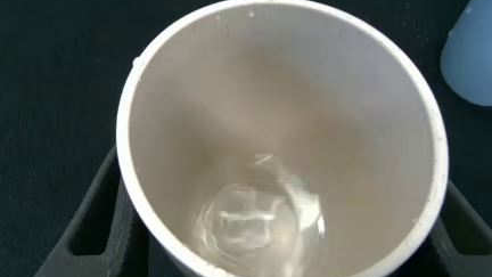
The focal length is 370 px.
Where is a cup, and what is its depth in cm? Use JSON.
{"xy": [278, 103], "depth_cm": 12.7}
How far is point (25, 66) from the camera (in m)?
0.225
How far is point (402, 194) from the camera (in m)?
0.092
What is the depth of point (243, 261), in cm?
14.5
